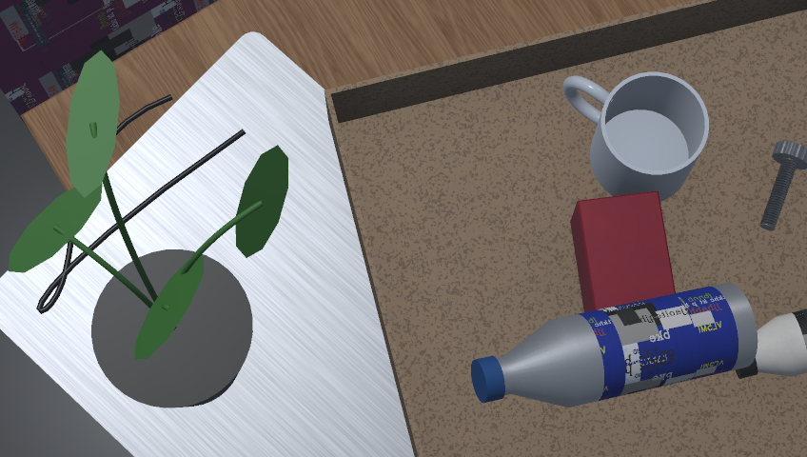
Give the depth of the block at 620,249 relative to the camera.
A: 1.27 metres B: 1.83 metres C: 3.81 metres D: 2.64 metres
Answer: A
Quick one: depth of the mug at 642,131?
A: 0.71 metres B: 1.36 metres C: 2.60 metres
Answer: B
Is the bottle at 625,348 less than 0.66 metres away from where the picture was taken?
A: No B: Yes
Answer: A
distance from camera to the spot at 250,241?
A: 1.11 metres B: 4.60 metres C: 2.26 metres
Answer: A
